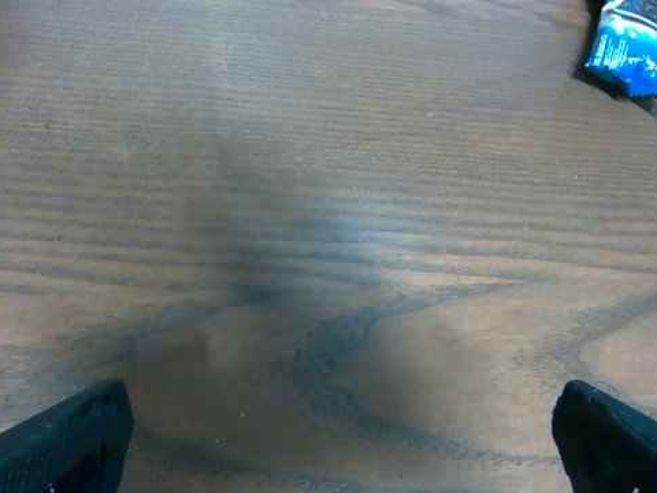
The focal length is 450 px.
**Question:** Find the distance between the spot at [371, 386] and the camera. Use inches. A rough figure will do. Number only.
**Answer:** 7

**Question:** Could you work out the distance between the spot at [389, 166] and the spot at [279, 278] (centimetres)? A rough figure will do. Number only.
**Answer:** 8

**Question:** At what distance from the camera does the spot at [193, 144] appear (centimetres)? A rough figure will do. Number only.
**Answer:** 21

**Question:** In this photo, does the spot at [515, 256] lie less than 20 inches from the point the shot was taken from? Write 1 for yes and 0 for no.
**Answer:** 1

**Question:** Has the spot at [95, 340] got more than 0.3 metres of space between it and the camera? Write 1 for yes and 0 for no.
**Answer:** 0

